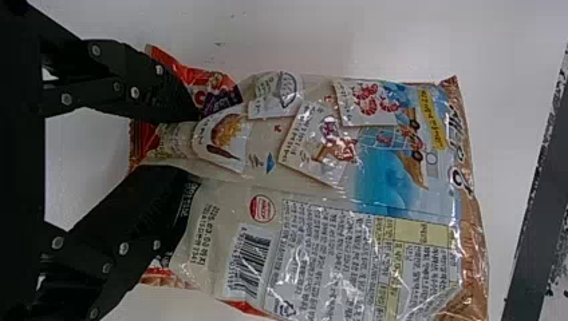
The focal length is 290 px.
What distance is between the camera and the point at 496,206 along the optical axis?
31.0 cm

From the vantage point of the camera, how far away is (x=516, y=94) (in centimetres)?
32.3

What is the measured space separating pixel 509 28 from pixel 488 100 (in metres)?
0.09

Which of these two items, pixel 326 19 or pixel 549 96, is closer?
pixel 326 19

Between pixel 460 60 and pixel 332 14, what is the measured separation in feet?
0.45

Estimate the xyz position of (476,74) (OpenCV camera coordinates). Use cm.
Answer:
(19.6, -8.9, 30.1)

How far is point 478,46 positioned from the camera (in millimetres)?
303

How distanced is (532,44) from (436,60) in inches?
5.81

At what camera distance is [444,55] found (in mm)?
288

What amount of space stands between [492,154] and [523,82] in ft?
0.32

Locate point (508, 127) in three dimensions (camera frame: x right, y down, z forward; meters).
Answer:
(0.242, -0.035, 0.318)

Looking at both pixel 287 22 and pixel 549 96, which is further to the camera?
pixel 549 96

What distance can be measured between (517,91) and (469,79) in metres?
0.08

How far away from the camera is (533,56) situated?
334mm

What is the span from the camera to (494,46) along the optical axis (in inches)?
12.26

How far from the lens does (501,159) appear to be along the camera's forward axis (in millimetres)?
313

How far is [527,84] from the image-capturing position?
1.081 ft

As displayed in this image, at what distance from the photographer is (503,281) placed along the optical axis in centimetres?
31.6

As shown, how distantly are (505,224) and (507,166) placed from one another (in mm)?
63

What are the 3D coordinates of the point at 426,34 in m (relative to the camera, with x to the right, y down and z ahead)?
(0.136, -0.123, 0.284)
